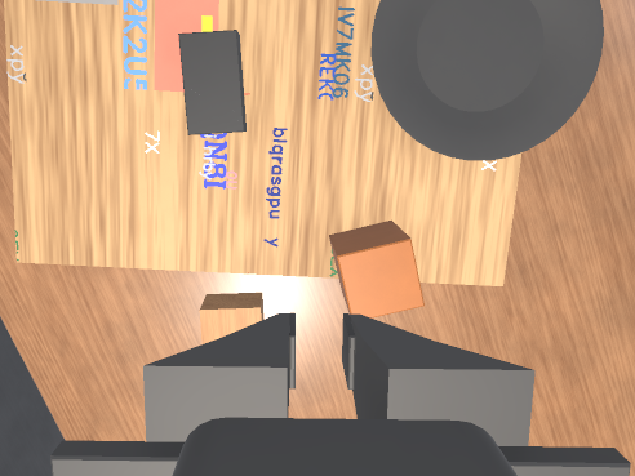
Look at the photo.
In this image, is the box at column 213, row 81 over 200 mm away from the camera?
yes
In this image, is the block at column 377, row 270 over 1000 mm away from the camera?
no
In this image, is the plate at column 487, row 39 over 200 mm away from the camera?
yes
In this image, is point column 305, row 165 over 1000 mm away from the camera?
no
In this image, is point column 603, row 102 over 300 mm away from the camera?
yes
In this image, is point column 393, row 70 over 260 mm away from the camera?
yes
